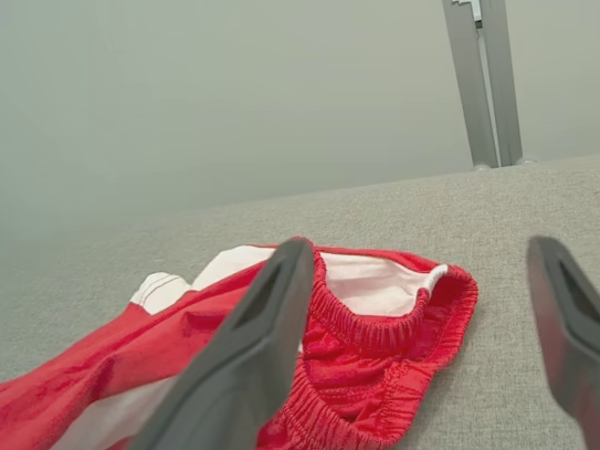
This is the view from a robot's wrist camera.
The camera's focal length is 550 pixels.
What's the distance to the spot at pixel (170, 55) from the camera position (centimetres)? 83.0 cm
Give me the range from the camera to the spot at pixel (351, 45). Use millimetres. 734 mm
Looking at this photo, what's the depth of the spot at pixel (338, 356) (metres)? 0.277 m
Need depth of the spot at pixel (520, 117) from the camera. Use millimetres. 708 mm
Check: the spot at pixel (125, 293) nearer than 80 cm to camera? yes
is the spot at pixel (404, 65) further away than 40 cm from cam yes
